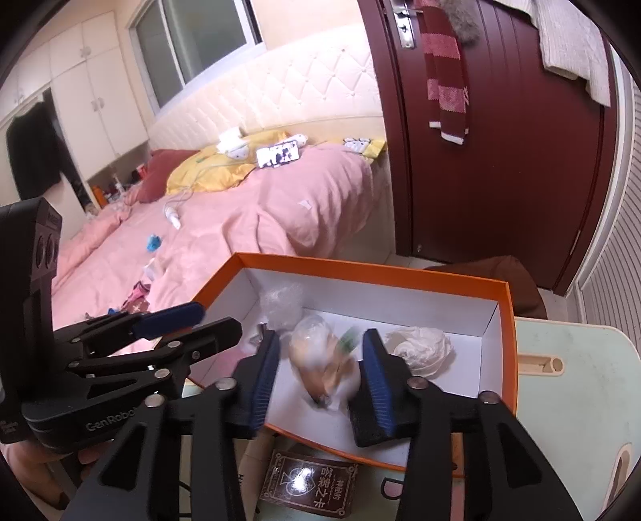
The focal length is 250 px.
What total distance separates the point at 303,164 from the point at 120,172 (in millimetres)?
1789

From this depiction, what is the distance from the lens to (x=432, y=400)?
0.064 meters

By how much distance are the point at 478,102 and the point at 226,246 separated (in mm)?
761

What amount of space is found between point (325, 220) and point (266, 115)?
2.217 ft

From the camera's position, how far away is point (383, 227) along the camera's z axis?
0.938 m

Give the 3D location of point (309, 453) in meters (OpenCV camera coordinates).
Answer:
(-0.007, 0.129, 0.141)

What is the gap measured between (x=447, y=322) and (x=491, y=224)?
74.0cm

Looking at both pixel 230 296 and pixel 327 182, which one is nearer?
pixel 230 296

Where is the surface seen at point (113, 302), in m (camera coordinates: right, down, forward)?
(-0.522, 0.076, 0.458)

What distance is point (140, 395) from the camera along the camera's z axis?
0.218ft

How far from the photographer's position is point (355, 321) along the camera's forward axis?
219 millimetres

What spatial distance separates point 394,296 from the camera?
186mm

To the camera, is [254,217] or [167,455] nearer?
[167,455]

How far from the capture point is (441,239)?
864mm

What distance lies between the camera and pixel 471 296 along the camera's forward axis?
0.505ft

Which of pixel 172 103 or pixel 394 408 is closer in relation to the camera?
pixel 394 408

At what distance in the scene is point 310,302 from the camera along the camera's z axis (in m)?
0.233

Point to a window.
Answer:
(196,40)
